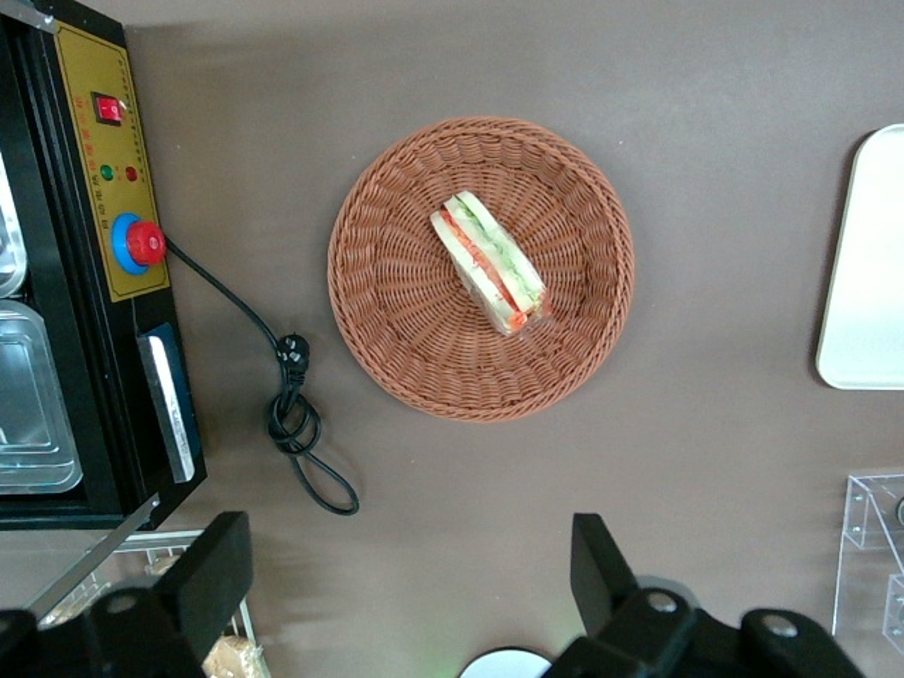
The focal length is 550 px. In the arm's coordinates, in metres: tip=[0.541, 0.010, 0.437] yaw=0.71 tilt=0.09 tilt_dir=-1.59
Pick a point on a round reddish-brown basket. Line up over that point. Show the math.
Round reddish-brown basket: pixel (413, 325)
Where the gripper would land: (466, 302)
Gap right in the image ≈ -0.056 m
Gap up in the image ≈ -0.024 m
Image right, in the arm's axes = (cos(yaw), sin(yaw)) = (cos(0.71), sin(0.71)) = (0.758, 0.652)
Image up, in the arm's axes = (-sin(yaw), cos(yaw)) = (-0.652, 0.758)
Move = gap right × image right + gap up × image up = -0.056 × (0.758, 0.652) + (-0.024) × (-0.652, 0.758) = (-0.027, -0.055) m
Goal = tip + move = (0.541, 0.010) + (-0.027, -0.055) = (0.514, -0.045) m
Length of the move = √((-0.027)² + (-0.055)²) = 0.061 m
Lined up before the move (within 0.02 m)? 0.061 ≥ 0.02, so no
